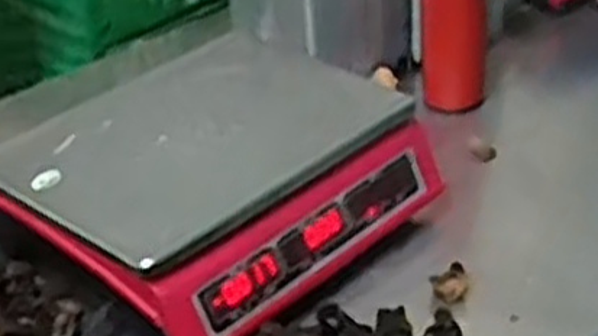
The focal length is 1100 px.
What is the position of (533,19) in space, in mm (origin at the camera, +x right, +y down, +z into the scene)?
(314, -200, 1458)

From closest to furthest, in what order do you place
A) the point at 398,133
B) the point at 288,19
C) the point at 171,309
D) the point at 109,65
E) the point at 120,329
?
the point at 171,309
the point at 120,329
the point at 398,133
the point at 288,19
the point at 109,65

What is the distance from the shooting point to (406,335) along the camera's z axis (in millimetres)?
841

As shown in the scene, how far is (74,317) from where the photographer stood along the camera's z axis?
0.881 meters

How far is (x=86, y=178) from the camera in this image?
90.6 cm

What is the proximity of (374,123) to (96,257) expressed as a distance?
0.895 ft

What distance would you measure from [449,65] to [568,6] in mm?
426

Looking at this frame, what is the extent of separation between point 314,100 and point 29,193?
238 millimetres

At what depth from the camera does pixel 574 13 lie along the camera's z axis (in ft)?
5.105

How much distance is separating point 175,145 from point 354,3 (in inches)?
13.39

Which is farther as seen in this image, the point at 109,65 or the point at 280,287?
the point at 109,65

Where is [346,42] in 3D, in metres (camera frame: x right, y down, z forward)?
(0.051, -0.134, 1.181)

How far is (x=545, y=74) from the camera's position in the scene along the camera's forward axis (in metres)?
1.294

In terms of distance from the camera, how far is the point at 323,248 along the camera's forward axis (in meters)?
0.877

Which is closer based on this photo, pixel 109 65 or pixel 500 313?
pixel 500 313

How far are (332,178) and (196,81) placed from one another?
0.242 meters

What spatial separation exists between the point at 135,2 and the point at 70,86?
0.140 meters

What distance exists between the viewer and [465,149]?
1.086 m

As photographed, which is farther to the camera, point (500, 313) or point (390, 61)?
point (390, 61)

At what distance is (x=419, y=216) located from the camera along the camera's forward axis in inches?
38.75

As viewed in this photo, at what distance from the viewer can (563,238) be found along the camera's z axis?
3.169 feet

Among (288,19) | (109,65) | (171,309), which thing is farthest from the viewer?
(109,65)

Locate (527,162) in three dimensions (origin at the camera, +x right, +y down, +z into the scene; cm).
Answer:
(24.4, -0.5, 116.4)
